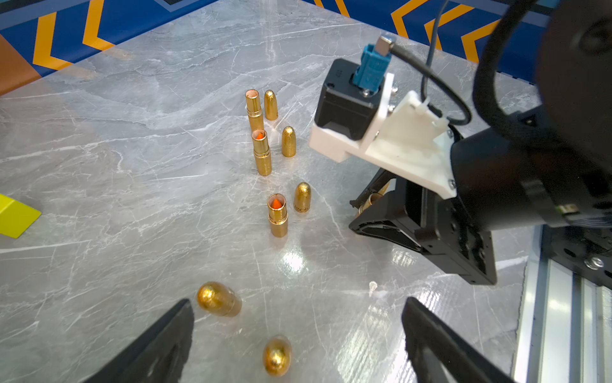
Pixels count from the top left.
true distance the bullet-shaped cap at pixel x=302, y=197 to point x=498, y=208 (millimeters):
151
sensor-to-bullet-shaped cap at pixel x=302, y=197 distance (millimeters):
225
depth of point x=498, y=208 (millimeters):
123
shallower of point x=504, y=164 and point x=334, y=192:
point x=504, y=164
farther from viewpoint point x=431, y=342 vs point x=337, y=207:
point x=337, y=207
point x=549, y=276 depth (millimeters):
219
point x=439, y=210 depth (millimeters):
130
